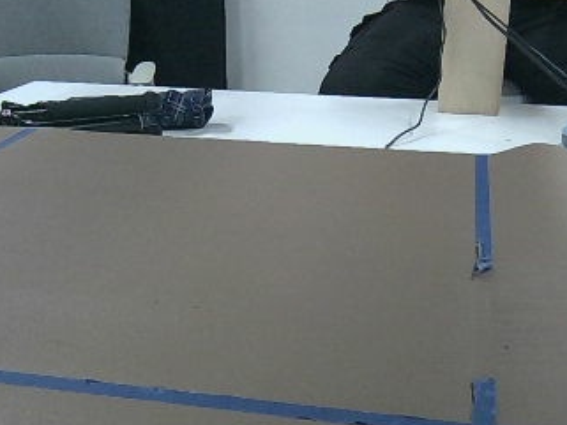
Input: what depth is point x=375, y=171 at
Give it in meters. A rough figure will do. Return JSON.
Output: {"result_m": 0.64}
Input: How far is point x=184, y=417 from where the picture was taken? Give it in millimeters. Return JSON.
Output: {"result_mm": 328}
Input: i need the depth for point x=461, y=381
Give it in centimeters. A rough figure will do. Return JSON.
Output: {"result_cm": 35}
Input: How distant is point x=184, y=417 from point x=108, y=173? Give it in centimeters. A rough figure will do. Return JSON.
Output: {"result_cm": 34}
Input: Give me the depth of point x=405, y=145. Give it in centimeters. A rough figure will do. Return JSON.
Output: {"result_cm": 110}
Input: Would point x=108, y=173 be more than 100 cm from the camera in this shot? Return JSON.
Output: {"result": false}
